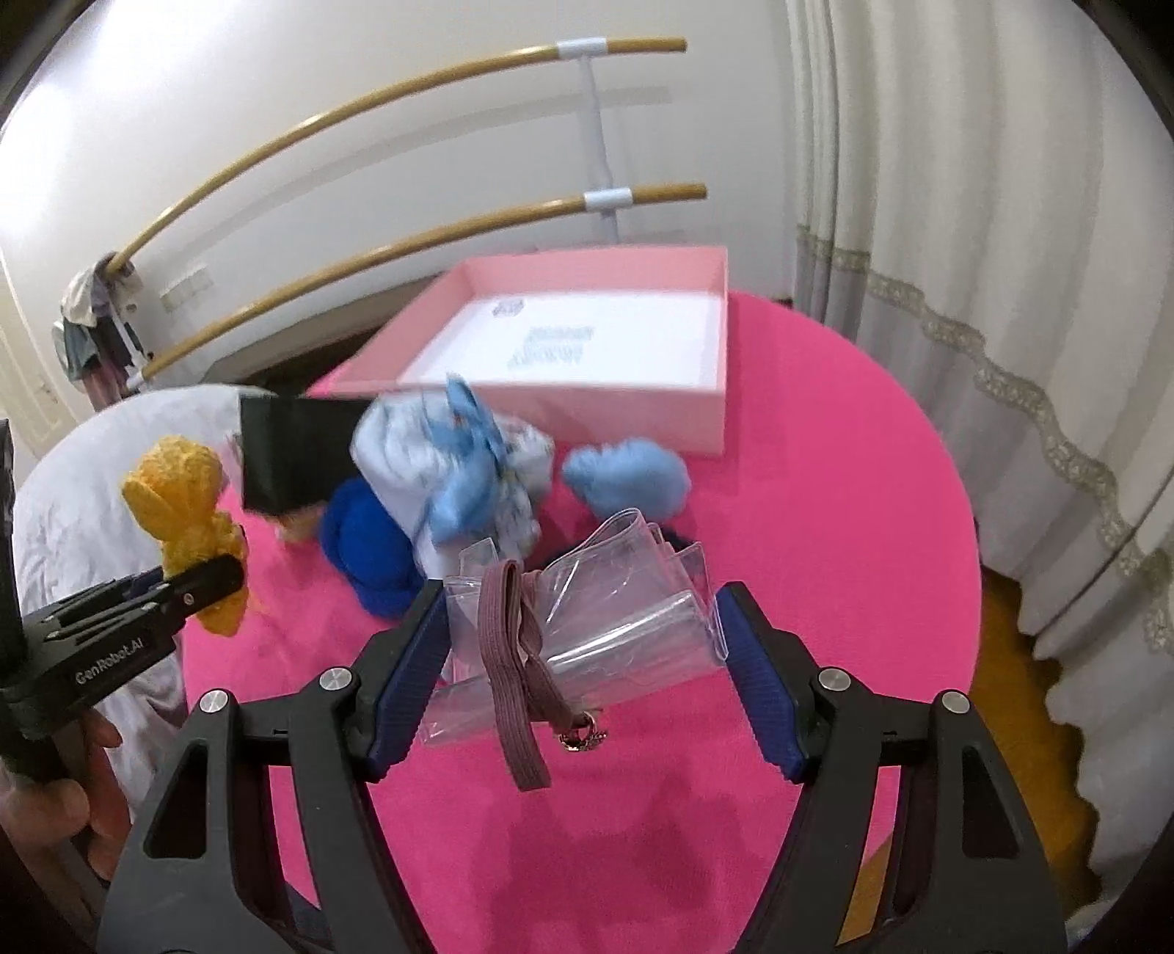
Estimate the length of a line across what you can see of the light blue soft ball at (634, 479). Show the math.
Physical size ~ 6.1 cm
Edge pixels: (562, 477), (689, 481)
Size in the image = sqrt((689 - 562)**2 + (481 - 477)**2) = 127 px
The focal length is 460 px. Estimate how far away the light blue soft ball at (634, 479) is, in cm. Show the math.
Depth = focal length * physical size / size in the image = 460 * 6.1 / 127 = 22.1 cm
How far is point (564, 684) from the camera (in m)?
0.094
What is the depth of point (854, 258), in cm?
106.5
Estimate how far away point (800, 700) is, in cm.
6.7
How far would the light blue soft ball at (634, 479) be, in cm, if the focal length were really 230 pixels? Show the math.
Depth = focal length * physical size / size in the image = 230 * 6.1 / 127 = 11.0 cm
